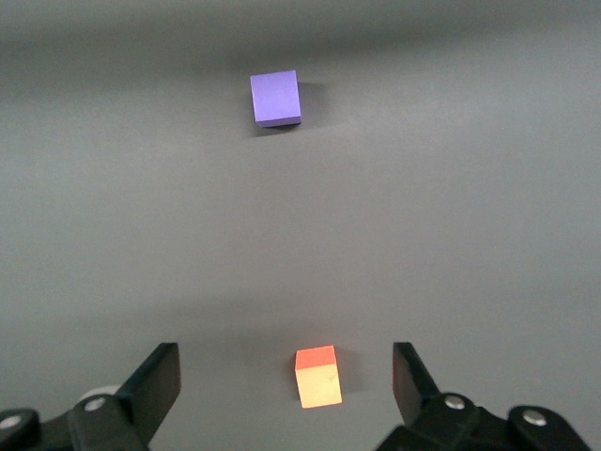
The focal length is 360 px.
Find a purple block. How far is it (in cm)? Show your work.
Position in the image: (276, 102)
Edge pixels: (253, 102), (297, 96)
Span in the image = sqrt((297 - 253)**2 + (102 - 96)**2) = 44 px
Real span ~ 6.0 cm
Distance from the camera = focal length * real span / span in the image = 360 * 6.0 / 44 = 49.1 cm
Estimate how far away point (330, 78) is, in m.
0.53
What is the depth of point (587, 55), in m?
0.52
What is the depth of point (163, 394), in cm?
13.6
